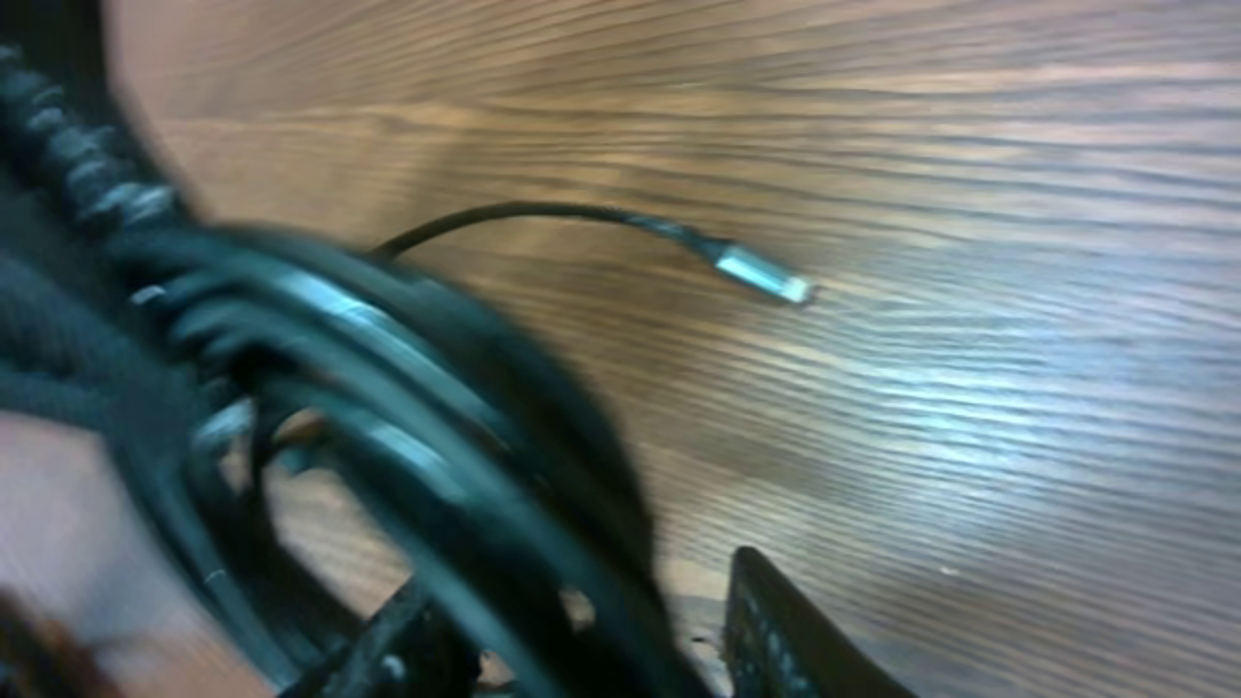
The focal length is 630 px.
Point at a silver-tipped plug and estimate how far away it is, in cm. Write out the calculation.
Position in the image: (739, 262)
Edges: (720, 254), (811, 297)
Size in pixels = √((811 - 720)² + (297 - 254)²) = 101 px
Real size ≈ 3.4 cm
Distance = focal length · real size / size in pixels = 630 · 3.4 / 101 = 21.2 cm
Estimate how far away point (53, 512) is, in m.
0.44
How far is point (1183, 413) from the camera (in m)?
0.14
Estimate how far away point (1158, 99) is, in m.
0.16
